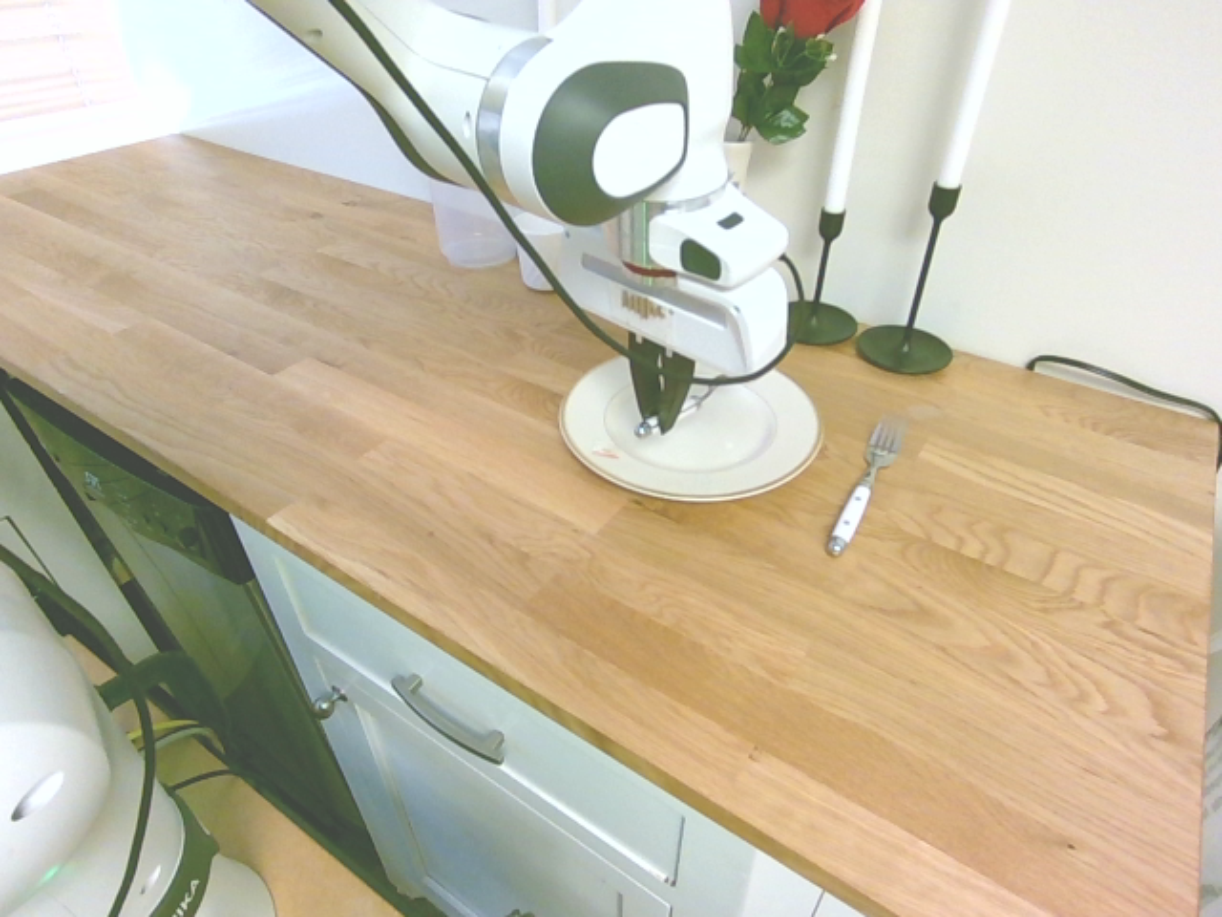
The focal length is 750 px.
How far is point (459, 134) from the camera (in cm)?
41.7
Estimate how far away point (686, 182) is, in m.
0.47
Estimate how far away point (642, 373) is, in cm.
61.9
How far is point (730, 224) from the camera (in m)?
0.48
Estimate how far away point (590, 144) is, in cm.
37.9
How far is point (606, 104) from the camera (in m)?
0.37
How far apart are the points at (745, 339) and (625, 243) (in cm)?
10.3
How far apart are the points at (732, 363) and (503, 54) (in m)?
0.24
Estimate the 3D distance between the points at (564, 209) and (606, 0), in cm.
10.8
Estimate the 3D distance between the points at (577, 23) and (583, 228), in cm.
18.5
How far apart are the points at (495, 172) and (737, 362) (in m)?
0.21
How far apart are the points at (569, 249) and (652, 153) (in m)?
0.19
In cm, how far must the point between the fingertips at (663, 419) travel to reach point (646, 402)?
2.5
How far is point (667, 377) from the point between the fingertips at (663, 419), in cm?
5.9
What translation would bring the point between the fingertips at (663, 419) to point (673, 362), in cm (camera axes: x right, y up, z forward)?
0.3, 4.1, -6.5
